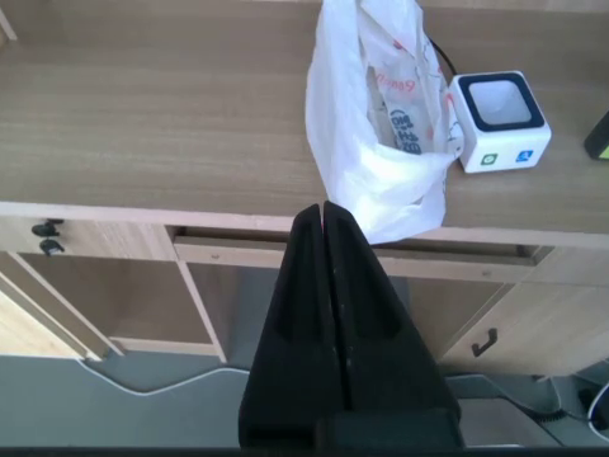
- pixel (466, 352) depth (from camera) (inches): 34.1
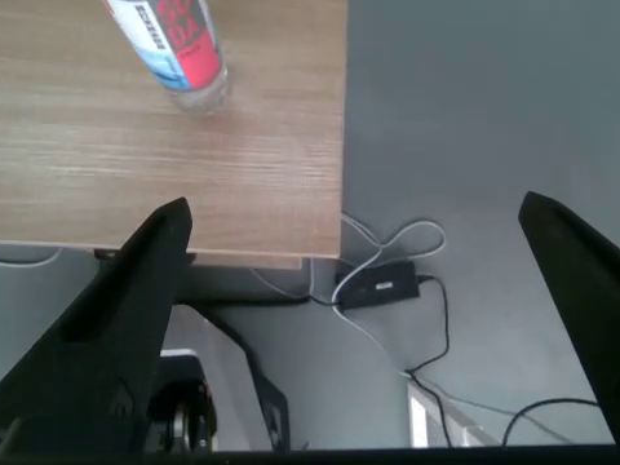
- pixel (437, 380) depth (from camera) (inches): 43.5
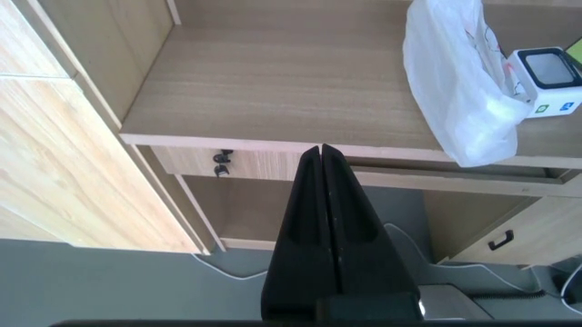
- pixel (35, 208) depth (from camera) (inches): 29.2
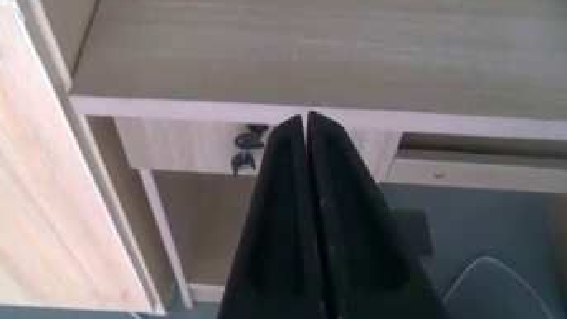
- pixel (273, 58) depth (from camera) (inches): 19.9
